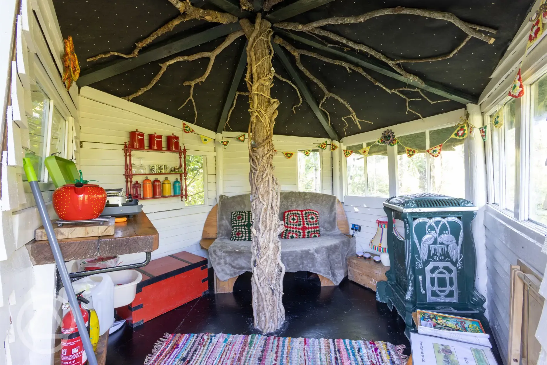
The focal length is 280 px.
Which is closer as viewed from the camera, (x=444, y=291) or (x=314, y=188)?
(x=444, y=291)

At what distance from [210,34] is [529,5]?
230 centimetres

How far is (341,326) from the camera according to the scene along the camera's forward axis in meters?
2.67

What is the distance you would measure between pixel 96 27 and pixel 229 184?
2.92m

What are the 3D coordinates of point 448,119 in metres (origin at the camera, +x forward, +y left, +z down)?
(3.20, -2.00, -0.72)

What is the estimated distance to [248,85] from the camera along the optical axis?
8.99 ft

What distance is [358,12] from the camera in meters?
2.23

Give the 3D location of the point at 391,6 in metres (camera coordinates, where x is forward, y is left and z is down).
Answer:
(2.09, -0.89, -1.31)

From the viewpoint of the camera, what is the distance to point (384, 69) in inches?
109

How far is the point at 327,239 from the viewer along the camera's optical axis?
12.7 ft

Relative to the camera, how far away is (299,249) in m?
3.53

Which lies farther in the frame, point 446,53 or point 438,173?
point 438,173

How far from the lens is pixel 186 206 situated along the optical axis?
3.98 meters

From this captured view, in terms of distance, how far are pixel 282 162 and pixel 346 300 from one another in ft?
8.19

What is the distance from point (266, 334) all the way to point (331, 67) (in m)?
2.89

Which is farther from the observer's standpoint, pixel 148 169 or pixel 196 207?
pixel 196 207

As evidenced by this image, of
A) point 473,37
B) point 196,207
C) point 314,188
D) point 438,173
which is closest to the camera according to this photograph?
point 473,37

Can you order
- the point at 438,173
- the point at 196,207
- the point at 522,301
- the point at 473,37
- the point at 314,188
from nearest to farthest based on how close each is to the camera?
1. the point at 522,301
2. the point at 473,37
3. the point at 438,173
4. the point at 196,207
5. the point at 314,188

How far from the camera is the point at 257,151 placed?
2.66 meters

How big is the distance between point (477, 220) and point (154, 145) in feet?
11.7

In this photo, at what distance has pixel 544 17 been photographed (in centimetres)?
140

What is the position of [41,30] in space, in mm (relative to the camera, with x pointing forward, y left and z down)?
(1267, 1052, -688)

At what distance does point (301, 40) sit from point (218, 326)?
2942 mm
